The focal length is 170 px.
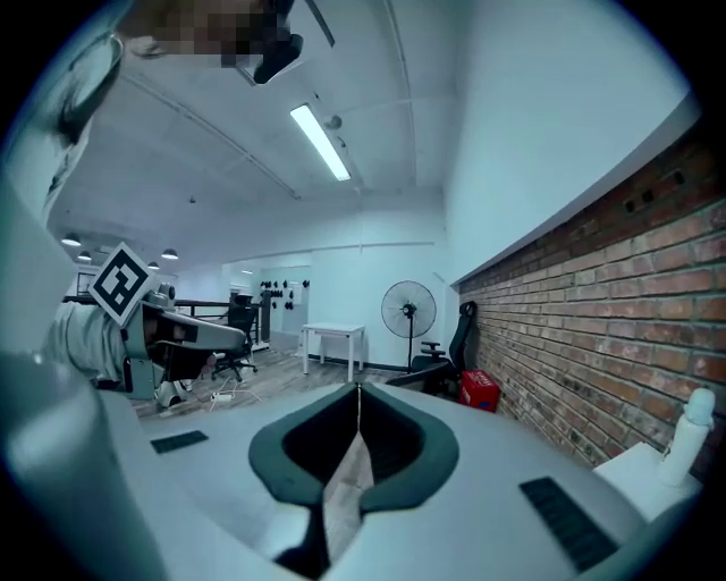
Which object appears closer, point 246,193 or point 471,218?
point 471,218

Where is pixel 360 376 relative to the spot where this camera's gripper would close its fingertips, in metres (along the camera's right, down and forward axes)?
(-0.045, 1.215, 2.366)

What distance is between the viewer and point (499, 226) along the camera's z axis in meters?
0.84

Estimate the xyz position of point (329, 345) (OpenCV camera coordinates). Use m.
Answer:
(-0.621, 0.949, 3.015)

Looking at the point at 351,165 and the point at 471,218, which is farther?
the point at 351,165

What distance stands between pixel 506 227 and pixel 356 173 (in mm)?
2438

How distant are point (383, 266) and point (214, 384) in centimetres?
295.5

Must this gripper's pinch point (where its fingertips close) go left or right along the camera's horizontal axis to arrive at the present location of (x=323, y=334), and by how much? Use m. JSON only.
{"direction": "left", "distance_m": 0.567}

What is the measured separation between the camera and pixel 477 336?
5.001 feet

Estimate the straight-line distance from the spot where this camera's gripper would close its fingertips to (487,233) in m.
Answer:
1.38

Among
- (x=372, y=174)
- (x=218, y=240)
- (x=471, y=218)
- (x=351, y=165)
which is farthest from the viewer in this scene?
(x=218, y=240)

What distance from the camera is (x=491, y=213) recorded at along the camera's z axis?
924 mm

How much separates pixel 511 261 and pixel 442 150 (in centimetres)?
189.3

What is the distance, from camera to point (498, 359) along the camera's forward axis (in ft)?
3.38

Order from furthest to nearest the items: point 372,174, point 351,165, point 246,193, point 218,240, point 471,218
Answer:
point 218,240 → point 246,193 → point 372,174 → point 351,165 → point 471,218

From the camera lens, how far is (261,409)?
67 mm

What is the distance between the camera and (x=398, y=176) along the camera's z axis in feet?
8.08

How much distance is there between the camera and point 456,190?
170.5 cm

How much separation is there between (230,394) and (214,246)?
401.8 centimetres

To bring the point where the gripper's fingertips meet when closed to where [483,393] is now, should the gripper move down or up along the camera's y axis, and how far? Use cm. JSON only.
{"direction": "down", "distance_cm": 63.6}

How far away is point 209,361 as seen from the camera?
0.16 meters

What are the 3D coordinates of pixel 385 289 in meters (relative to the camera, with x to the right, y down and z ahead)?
(0.350, -0.059, 2.749)

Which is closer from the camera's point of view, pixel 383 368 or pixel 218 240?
pixel 383 368

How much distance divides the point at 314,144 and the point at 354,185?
4.047 feet

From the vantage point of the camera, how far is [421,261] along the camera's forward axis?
2.62m

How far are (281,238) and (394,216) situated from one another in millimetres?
2258

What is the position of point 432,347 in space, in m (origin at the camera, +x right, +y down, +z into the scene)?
(0.862, 0.676, 1.993)
